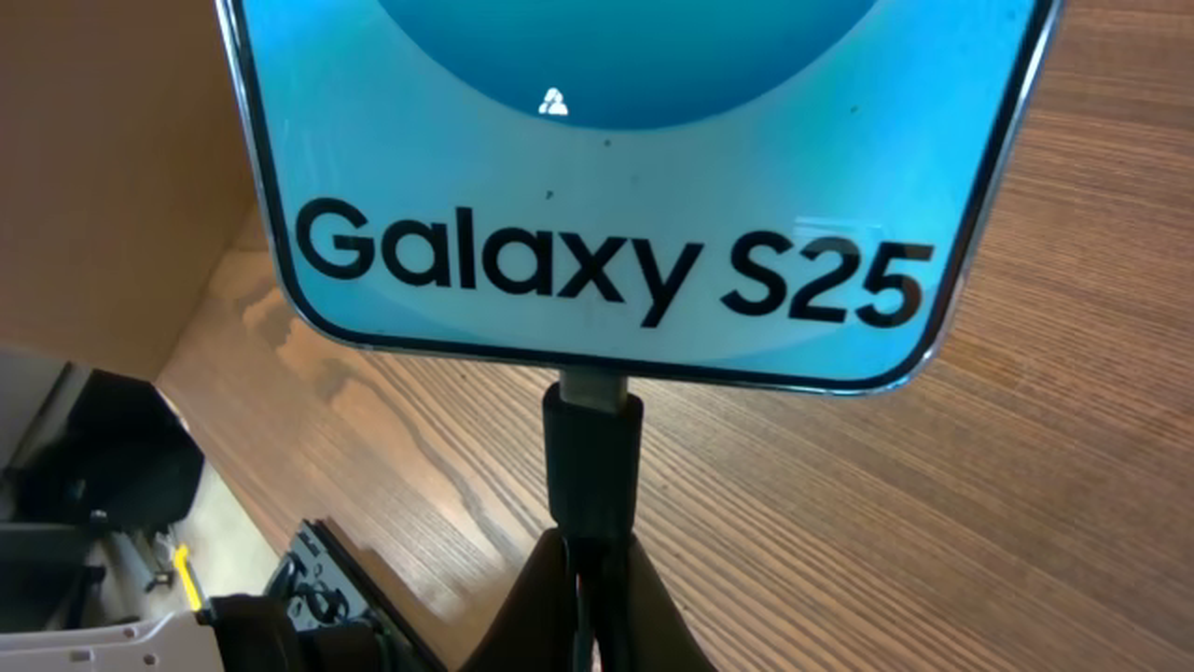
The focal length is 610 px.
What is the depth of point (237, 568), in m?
1.84
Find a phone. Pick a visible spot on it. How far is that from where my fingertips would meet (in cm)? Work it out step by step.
Where the fingertips would meet: pixel (589, 557), depth: about 9.5 cm
Phone: pixel (637, 187), depth: about 6.3 cm
Ahead = object depth - fingertip depth = 6.3 - 9.5 = -3.2 cm
Right of the fingertips: about 0.5 cm
Down from the fingertips: about -5.0 cm
Total distance = sqrt(ahead^2 + right^2 + down^2) = sqrt((-3.2)^2 + 0.5^2 + (-5.0)^2) = 6.0 cm
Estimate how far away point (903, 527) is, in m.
0.32
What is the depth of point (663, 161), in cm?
6.2
